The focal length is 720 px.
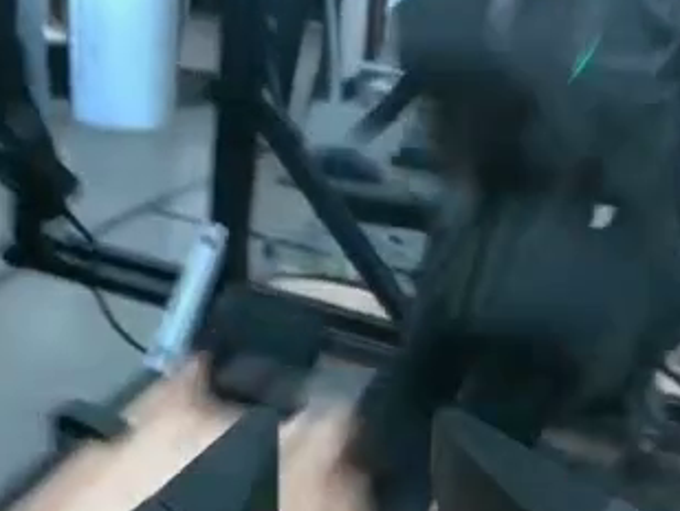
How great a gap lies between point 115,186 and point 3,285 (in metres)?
1.19

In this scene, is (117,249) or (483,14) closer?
(483,14)

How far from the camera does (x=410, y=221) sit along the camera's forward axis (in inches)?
39.32

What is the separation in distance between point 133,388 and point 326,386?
0.556 feet

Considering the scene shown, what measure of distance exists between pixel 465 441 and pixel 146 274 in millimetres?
703

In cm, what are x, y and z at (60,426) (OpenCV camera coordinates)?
(-21.4, 13.0, 52.4)

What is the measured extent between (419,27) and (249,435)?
162mm

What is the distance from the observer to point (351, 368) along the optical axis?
0.67 meters

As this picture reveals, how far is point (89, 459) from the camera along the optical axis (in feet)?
1.63

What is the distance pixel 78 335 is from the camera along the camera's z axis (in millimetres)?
2216

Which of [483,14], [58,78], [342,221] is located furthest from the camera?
[58,78]

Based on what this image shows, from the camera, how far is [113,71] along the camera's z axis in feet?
13.39

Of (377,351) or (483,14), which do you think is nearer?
(483,14)

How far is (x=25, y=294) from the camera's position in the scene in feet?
7.83

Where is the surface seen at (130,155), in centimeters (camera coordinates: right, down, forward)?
(-118.1, -56.1, 399.6)

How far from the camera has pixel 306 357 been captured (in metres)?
0.27

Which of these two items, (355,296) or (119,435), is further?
(355,296)

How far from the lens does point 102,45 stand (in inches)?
158.04

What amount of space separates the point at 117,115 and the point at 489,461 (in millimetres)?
4400

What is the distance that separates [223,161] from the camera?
2.144ft

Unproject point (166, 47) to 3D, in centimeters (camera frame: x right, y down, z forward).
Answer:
(-100.3, -118.8, 412.7)

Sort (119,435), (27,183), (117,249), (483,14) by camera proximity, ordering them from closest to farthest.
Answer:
(483,14) → (119,435) → (27,183) → (117,249)

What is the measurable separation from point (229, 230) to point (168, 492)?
0.61 meters
